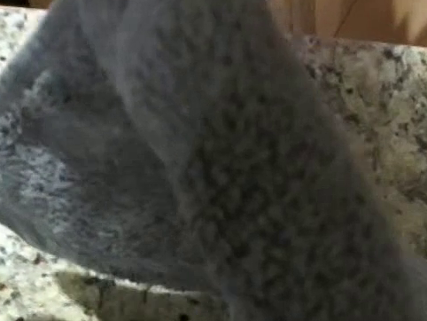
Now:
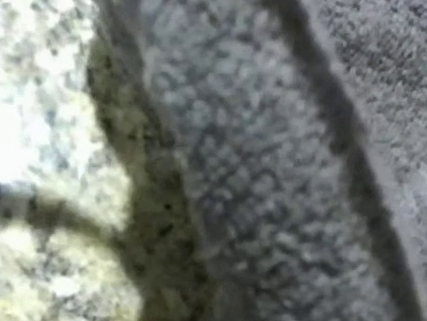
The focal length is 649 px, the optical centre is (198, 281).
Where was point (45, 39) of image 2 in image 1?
out of view
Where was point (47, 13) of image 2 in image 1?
out of view
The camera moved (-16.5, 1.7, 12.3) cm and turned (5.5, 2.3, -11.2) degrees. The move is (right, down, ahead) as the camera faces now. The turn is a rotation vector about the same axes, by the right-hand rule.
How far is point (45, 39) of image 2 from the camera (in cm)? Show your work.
Same point in image 1: out of view, so can't triangulate
Depth ≈ 18.8 cm
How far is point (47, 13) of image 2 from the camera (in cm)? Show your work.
Same point in image 1: out of view, so can't triangulate
Depth ≈ 19.0 cm
